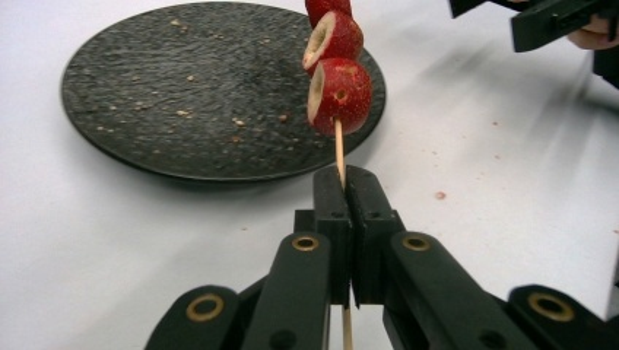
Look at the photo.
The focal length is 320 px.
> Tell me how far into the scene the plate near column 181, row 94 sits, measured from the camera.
213 mm or so.
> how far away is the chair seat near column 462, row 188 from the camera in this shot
This photo doesn't show any chair seat.
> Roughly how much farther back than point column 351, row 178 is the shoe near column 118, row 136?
I can't answer that: there isn't a shoe in the photo.
